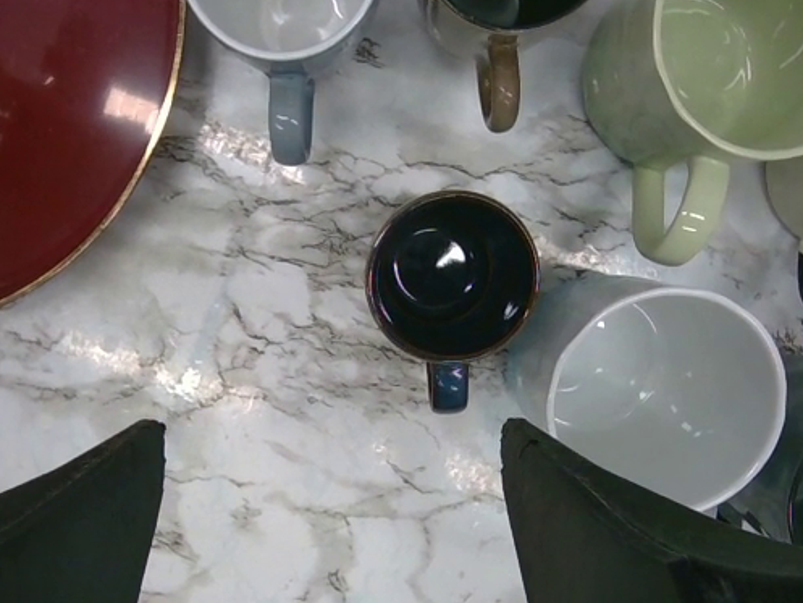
Compared with the white mug at column 660, row 380, is the dark blue mug at column 454, row 259 down or up in the picture?
up

Which way across the photo must the dark blue mug at column 454, row 259 be dragged so that it reaches the grey-blue mug at column 293, row 20? Answer right or left.
left

In this photo, with respect to the white mug at column 660, row 380, does the grey-blue mug at column 293, row 20 appear left or right?
left

